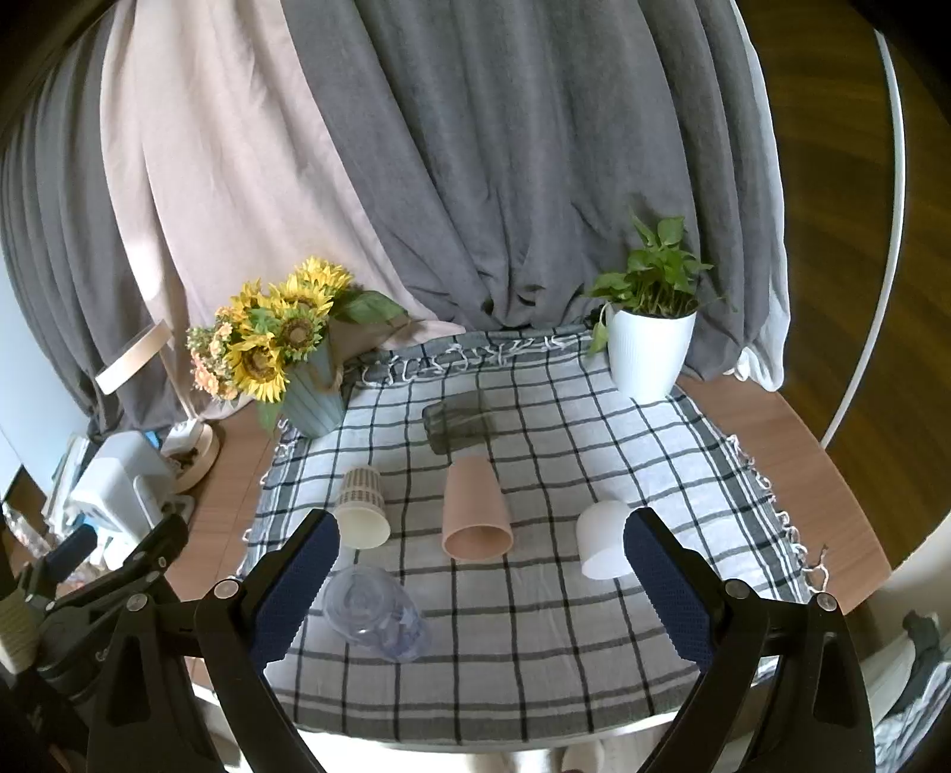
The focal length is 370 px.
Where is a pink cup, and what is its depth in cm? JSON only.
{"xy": [474, 508], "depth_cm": 36.2}
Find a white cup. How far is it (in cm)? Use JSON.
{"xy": [599, 527], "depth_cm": 33.0}
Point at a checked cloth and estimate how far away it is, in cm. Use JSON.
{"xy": [542, 653], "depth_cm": 29.1}
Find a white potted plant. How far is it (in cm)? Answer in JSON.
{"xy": [648, 315], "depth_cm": 44.2}
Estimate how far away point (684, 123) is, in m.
0.343
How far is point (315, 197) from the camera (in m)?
0.462
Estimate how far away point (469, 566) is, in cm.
37.9
